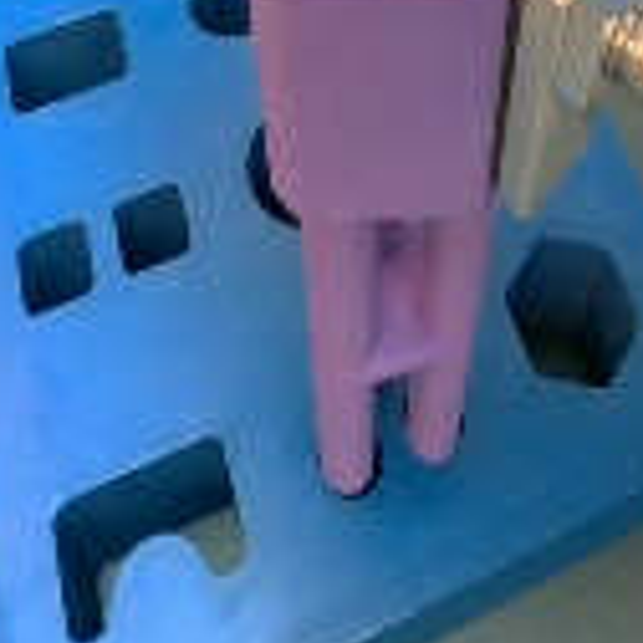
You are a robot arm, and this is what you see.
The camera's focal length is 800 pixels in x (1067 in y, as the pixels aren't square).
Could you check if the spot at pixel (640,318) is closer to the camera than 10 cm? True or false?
false
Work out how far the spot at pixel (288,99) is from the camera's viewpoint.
12.4 cm
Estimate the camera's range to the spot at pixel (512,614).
27.8 cm
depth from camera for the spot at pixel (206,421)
25.1 cm
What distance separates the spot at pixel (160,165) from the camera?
28.5 cm
